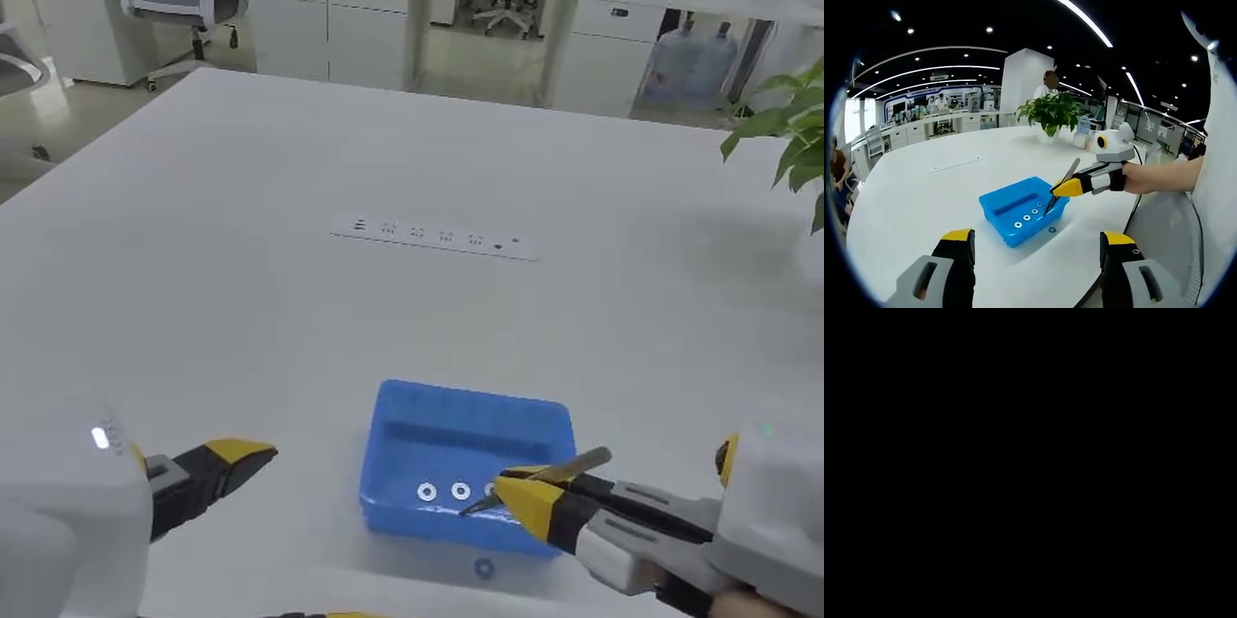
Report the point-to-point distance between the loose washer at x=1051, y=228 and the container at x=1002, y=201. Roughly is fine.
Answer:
The distance is about 13 centimeters.
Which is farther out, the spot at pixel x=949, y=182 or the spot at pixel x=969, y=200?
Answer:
The more distant is the spot at pixel x=949, y=182.
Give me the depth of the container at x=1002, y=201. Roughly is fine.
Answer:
Roughly 31 centimeters from the viewpoint.
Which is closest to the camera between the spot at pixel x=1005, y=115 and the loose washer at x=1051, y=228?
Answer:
The loose washer at x=1051, y=228 is in front.
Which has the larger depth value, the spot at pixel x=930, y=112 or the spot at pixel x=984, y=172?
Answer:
It would be the spot at pixel x=930, y=112.
